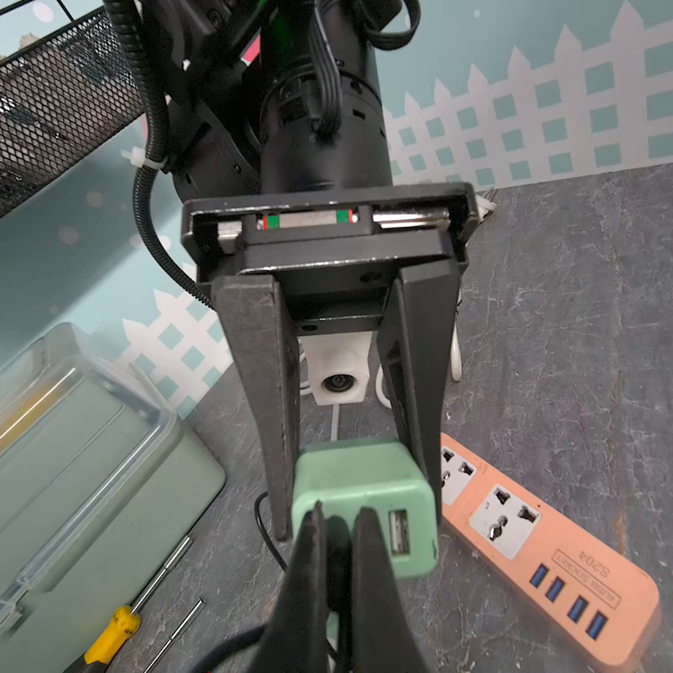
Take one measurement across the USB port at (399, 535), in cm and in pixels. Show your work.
Real size ≈ 1.2 cm
Edge pixels: (398, 510), (401, 555)
Apparent size = √((401 - 398)² + (555 - 510)²) = 45 px
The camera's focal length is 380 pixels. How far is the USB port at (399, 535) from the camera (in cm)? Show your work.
Distance from the camera = focal length · real size / apparent size = 380 · 1.2 / 45 = 10.1 cm
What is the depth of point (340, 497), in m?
0.10
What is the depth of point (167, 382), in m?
0.62
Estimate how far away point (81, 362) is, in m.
0.33
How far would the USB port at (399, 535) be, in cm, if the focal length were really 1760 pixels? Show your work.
Distance from the camera = focal length · real size / apparent size = 1760 · 1.2 / 45 = 46.9 cm
